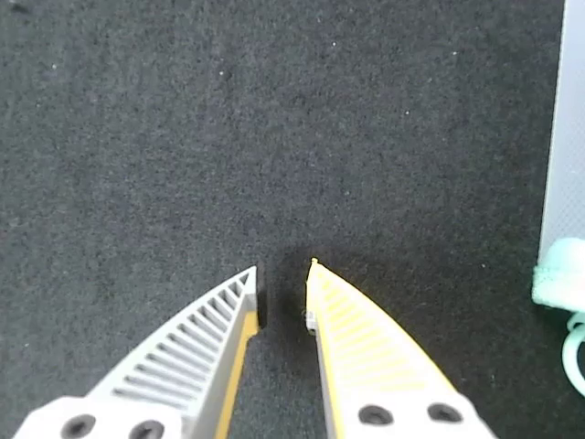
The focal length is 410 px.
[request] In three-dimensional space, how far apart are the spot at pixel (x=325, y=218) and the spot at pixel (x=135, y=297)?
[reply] 8 centimeters
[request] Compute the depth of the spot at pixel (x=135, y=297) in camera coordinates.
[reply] 16 centimeters
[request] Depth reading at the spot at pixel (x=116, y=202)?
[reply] 16 centimeters
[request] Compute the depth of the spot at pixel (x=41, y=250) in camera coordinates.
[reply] 16 centimeters
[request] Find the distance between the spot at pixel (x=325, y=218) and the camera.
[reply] 16 centimeters
